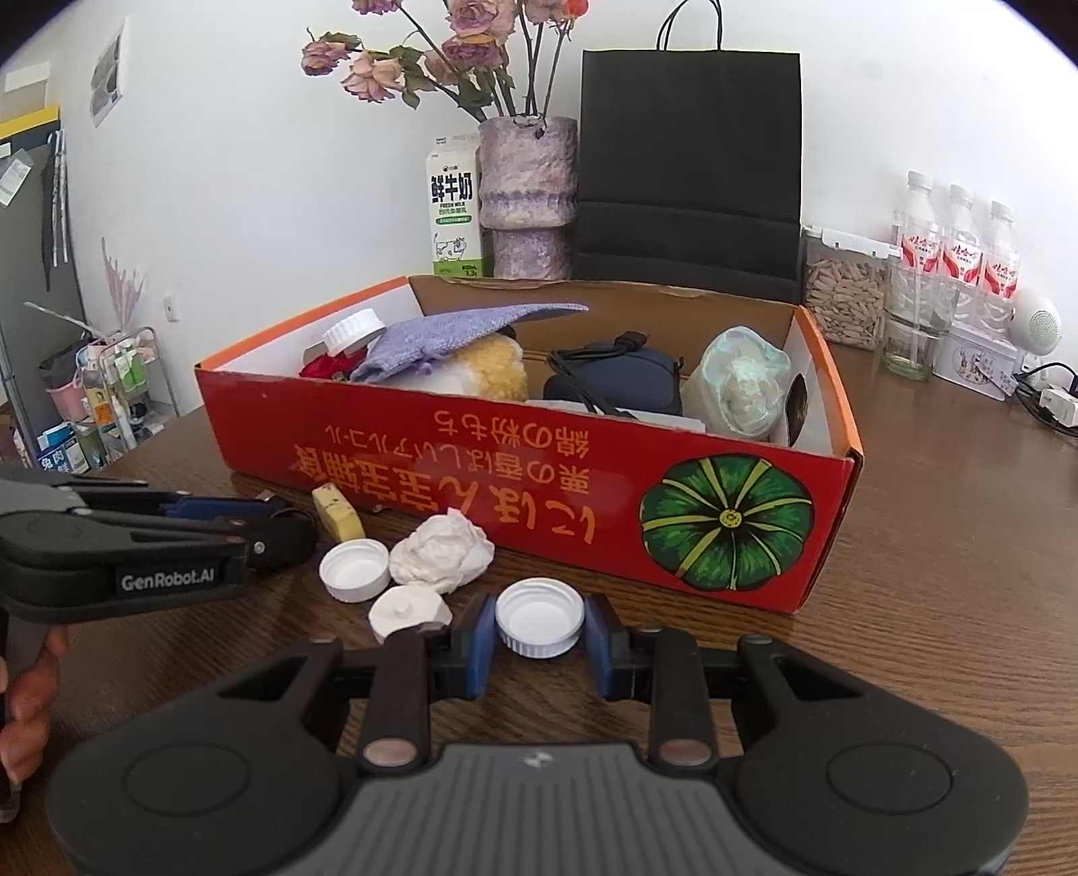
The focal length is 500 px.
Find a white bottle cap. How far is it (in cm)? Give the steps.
Location: (540, 612)
Edges: (540, 577), (540, 658)
Span in the image = 658 - 577 = 81 px
True span: about 2.5 cm
Distance = focal length * true span / span in the image = 500 * 2.5 / 81 = 15.4 cm
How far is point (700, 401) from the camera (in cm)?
25.8
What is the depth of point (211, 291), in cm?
104.6
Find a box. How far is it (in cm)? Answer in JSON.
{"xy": [604, 494], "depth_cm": 17.2}
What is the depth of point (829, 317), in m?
0.462
